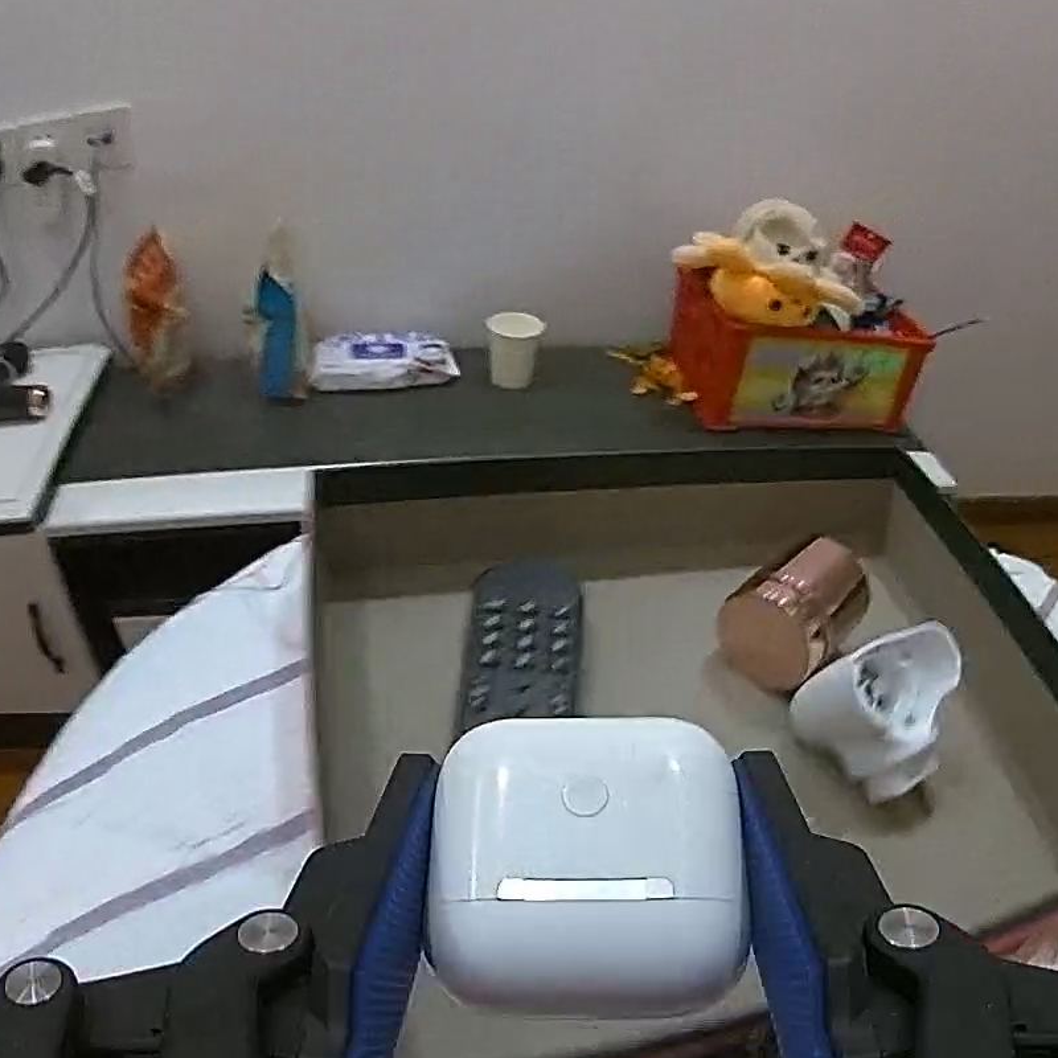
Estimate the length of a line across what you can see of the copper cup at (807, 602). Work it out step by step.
True size: about 6.8 cm
Edge pixels: (734, 667), (858, 558)
Apparent size = sqrt((858 - 734)^2 + (667 - 558)^2) = 165 px
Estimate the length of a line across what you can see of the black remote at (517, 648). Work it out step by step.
True size: about 4.4 cm
Edge pixels: (465, 644), (581, 655)
Apparent size = sqrt((581 - 465)^2 + (655 - 644)^2) = 117 px
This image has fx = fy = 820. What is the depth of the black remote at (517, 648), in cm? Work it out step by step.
Depth = focal length * true size / apparent size = 820 * 4.4 / 117 = 30.8 cm
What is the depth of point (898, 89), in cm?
101.7
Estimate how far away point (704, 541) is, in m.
0.380
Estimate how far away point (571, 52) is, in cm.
91.5
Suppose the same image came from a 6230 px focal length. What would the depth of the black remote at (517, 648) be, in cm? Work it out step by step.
Depth = focal length * true size / apparent size = 6230 * 4.4 / 117 = 234.3 cm
